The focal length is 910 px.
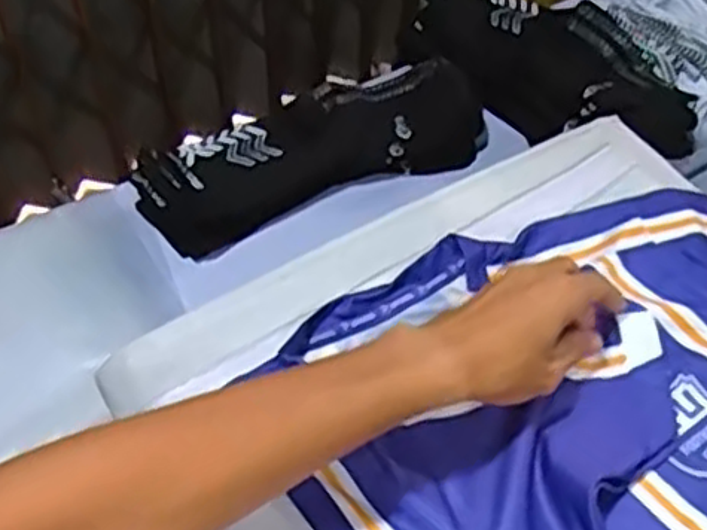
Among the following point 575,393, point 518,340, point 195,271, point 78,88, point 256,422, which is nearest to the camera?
point 256,422

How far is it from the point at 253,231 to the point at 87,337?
0.564 feet

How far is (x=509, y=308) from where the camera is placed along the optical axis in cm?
53.0

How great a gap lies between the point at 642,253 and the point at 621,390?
0.11m

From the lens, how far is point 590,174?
2.267ft

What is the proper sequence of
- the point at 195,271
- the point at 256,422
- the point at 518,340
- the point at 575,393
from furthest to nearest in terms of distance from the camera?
the point at 195,271 > the point at 575,393 > the point at 518,340 > the point at 256,422

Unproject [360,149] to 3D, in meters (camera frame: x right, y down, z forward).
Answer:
(0.007, -0.106, 0.831)

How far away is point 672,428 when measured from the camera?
1.886 feet

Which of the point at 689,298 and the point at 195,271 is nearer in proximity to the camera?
the point at 689,298

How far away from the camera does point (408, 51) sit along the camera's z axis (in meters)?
0.95

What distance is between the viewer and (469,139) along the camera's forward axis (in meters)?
0.88

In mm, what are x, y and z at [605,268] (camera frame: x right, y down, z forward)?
(177, 2, 642)

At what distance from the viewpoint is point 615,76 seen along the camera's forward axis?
80.5cm

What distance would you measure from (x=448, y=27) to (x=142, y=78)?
3.827 feet

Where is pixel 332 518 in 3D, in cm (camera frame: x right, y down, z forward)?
(-1.2, 14.4, 51.9)

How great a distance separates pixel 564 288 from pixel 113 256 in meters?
0.42

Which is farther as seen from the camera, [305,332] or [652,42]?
[652,42]

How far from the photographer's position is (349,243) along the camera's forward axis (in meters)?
0.65

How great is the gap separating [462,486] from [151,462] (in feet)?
0.68

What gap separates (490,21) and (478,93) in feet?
0.31

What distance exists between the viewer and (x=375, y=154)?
0.84m

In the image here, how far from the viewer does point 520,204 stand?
0.67 meters

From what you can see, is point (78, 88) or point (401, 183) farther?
point (78, 88)
